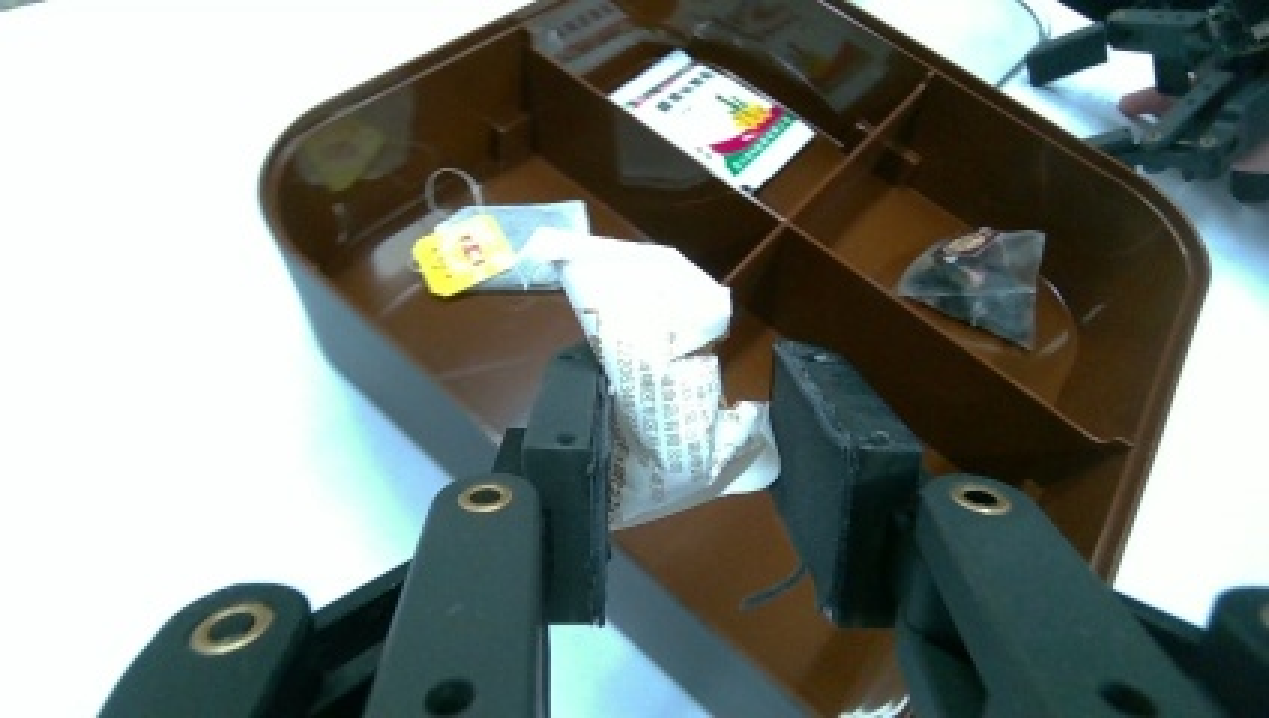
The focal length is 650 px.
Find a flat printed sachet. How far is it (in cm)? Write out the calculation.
Position in the image: (719, 118)
Edges: (646, 66), (782, 163)
Size in the image = sqrt((782 - 646)^2 + (163 - 66)^2) = 167 px
Actual size ≈ 8.4 cm
Depth = focal length * actual size / size in the image = 650 * 8.4 / 167 = 32.7 cm
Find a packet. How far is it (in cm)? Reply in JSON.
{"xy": [659, 372], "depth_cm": 9.5}
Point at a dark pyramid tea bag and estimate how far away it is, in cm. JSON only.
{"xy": [983, 276], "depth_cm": 25.8}
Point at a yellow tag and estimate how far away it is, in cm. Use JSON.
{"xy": [462, 252], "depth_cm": 24.0}
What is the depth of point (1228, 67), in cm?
30.9
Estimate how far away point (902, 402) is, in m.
0.235
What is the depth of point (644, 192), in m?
0.253
